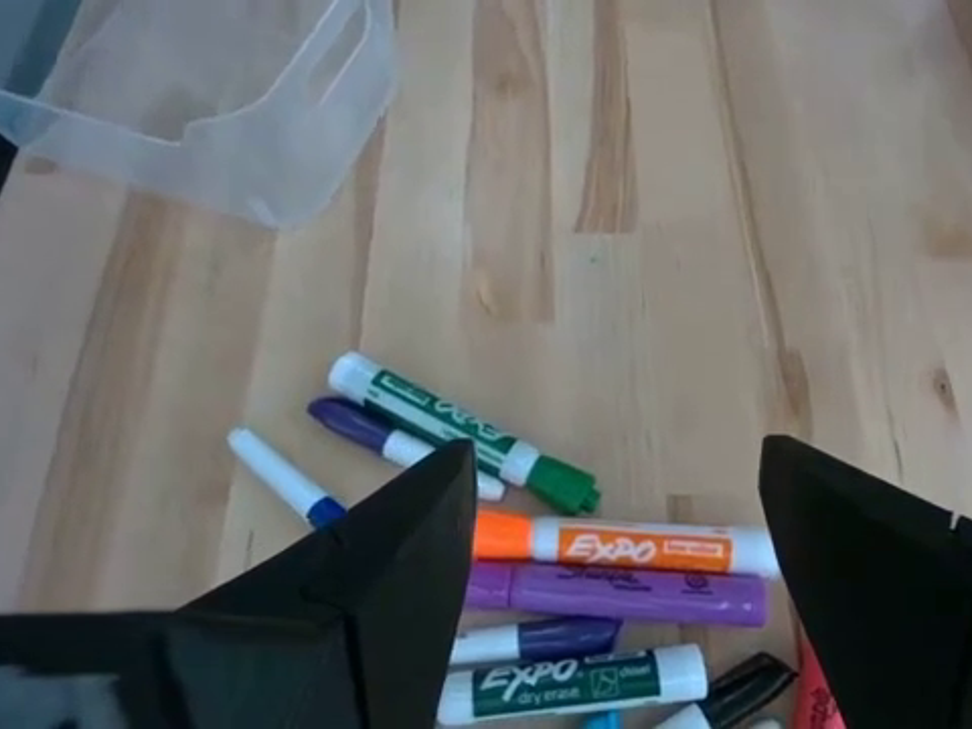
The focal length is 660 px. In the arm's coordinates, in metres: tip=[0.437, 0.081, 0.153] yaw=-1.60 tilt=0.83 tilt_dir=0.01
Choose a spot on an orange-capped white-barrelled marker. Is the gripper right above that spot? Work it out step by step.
Orange-capped white-barrelled marker: at (730, 549)
Where the gripper would land: (615, 589)
Offset right in the image ≈ 0.043 m
Offset up in the image ≈ 0.014 m
Image right, in the arm's axes = (cos(yaw), sin(yaw)) = (cos(-1.60), sin(-1.60)) = (-0.029, -1.000)
Image up, in the arm's axes = (-sin(yaw), cos(yaw)) = (1.000, -0.029)
Move = offset right × image right + offset up × image up = 0.043 × (-0.029, -1.000) + 0.014 × (1.000, -0.029) = (0.013, -0.043) m
Target = tip + move = (0.437, 0.081) + (0.013, -0.043) = (0.450, 0.038) m
Length of the move = √(0.013² + (-0.043)²) = 0.045 m
Lined up (within 0.02 m)? 0.045 ≥ 0.02, so no
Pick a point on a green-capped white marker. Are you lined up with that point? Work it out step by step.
Green-capped white marker: at (428, 416)
Where the gripper would land: (615, 589)
Offset right in the image ≈ -0.073 m
Offset up in the image ≈ 0.066 m
Image right, in the arm's axes = (cos(yaw), sin(yaw)) = (cos(-1.60), sin(-1.60)) = (-0.029, -1.000)
Image up, in the arm's axes = (-sin(yaw), cos(yaw)) = (1.000, -0.029)
Move = offset right × image right + offset up × image up = -0.073 × (-0.029, -1.000) + 0.066 × (1.000, -0.029) = (0.068, 0.071) m
Target = tip + move = (0.437, 0.081) + (0.068, 0.071) = (0.505, 0.152) m
Length of the move = √(0.068² + 0.071²) = 0.098 m
Lined up (within 0.02 m)? 0.098 ≥ 0.02, so no
